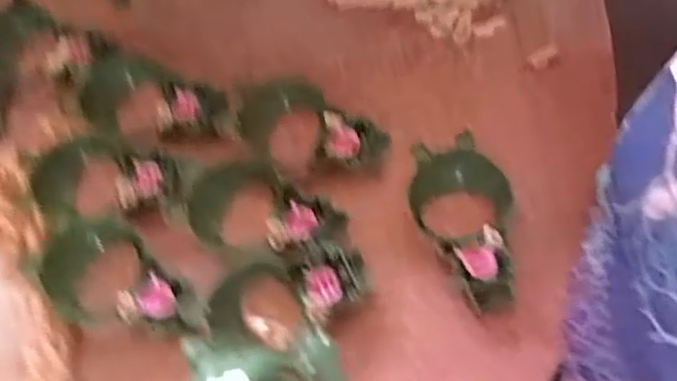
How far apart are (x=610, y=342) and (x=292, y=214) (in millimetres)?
184

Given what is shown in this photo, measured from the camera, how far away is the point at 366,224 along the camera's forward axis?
36.6cm

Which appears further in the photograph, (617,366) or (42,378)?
(42,378)

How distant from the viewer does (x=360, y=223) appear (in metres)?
0.37

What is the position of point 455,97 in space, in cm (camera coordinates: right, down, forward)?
(8.0, -6.3, 42.9)

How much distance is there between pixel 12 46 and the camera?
1.436 feet

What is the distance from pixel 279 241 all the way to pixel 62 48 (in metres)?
0.21

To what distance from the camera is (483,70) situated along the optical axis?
1.415 feet

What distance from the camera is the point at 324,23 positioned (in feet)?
1.52

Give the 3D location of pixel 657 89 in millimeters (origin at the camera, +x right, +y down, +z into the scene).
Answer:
(142, -45, 282)

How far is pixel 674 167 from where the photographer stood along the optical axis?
23.6cm

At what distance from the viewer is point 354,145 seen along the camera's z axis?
39.2 centimetres

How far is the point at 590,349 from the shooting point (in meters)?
0.30

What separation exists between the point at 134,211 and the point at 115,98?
9.2 cm

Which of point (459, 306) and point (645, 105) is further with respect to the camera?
point (459, 306)

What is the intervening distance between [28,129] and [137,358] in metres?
0.18

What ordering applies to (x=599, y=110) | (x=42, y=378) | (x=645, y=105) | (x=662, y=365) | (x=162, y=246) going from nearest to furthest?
1. (x=662, y=365)
2. (x=645, y=105)
3. (x=42, y=378)
4. (x=162, y=246)
5. (x=599, y=110)

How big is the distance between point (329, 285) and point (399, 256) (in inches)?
1.77

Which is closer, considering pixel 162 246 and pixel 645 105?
pixel 645 105

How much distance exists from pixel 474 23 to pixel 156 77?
0.719 ft

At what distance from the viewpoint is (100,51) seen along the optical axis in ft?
1.39

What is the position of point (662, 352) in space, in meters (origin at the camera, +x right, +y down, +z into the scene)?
(0.128, 0.064, 0.242)

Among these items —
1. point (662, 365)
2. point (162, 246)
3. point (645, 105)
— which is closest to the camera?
point (662, 365)
